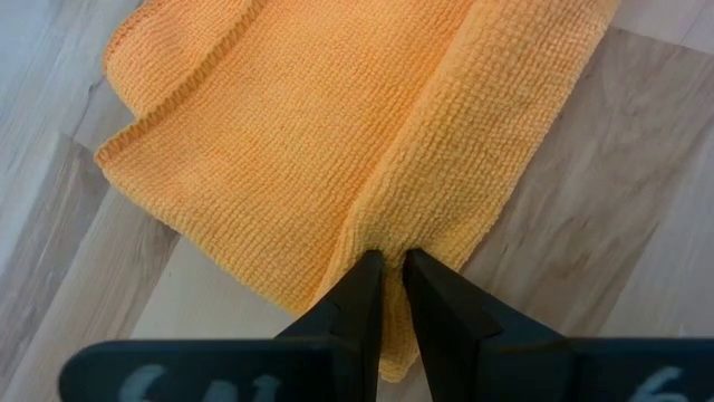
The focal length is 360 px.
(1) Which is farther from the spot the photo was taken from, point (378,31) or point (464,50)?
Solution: Point (378,31)
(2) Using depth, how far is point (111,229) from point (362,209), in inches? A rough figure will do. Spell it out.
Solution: Four inches
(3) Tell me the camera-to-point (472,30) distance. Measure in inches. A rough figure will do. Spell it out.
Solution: Four inches
